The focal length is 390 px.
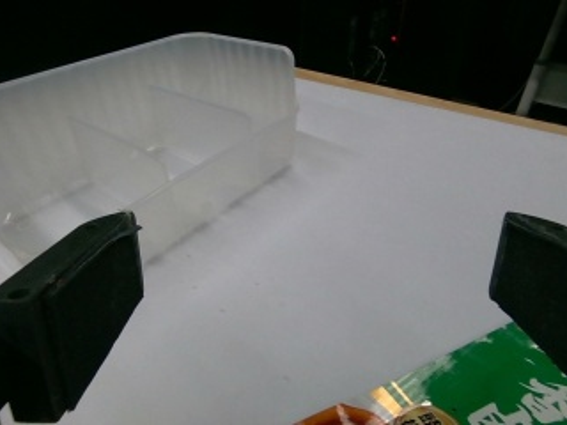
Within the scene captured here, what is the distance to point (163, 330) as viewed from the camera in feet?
0.688

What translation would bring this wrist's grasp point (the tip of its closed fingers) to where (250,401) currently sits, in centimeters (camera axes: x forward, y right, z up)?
(6.6, -2.3, -7.9)

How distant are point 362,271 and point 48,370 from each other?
197 mm

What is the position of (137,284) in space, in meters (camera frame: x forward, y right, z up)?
(0.087, -0.033, -0.016)

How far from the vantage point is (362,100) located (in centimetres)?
45.7

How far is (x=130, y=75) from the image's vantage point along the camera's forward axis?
32.0 centimetres

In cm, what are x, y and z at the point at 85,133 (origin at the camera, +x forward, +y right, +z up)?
(28.3, -14.7, 5.9)

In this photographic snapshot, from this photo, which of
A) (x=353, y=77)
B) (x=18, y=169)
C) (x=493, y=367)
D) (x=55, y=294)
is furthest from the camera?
(x=353, y=77)

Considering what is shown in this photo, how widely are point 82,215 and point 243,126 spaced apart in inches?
5.62

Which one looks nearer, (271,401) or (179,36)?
(271,401)

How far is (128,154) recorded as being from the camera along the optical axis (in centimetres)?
25.6

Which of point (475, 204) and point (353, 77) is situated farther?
point (353, 77)

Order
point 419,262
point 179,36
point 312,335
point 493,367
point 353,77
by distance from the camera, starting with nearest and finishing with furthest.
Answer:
point 493,367 < point 312,335 < point 419,262 < point 179,36 < point 353,77

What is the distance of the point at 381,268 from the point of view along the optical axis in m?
0.240

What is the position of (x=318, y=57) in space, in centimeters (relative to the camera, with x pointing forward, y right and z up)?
(162.4, 14.6, 65.5)

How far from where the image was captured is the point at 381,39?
6.202ft

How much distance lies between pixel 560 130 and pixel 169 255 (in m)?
0.417

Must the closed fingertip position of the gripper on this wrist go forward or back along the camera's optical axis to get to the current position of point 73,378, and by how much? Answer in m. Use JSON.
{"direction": "back", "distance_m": 0.047}

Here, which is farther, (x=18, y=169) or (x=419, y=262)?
(x=18, y=169)

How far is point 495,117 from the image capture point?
16.92 inches

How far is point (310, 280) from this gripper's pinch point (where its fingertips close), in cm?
12.6

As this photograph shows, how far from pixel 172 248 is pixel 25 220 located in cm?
12.3

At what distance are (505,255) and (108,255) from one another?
0.087 metres

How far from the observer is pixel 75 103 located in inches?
11.58

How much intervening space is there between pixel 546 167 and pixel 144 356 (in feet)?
1.124

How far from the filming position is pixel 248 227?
275 millimetres

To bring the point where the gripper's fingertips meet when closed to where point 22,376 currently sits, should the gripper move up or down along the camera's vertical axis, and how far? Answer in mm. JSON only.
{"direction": "down", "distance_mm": 18}
